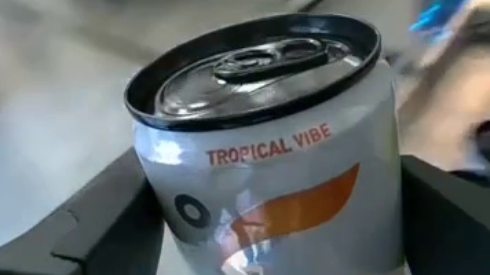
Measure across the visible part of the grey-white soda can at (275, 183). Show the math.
Actual span ≈ 4.9 cm
Edge pixels: (156, 193), (400, 173)
Span in the image = √((400 − 156)² + (193 − 173)²) = 245 px
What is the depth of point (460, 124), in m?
0.54
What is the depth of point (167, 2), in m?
3.33
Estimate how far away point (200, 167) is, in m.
0.08
